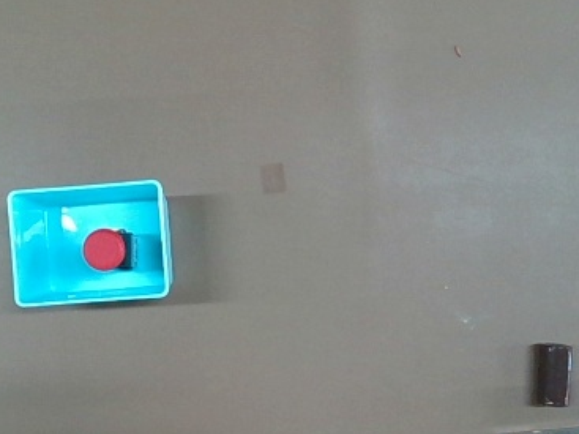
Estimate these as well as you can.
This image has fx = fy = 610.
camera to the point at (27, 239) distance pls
57.4 cm

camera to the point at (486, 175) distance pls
64.2 cm

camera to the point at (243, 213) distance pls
62.9 cm

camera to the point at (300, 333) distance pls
62.2 cm

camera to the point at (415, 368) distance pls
62.4 cm

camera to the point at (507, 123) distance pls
64.6 cm

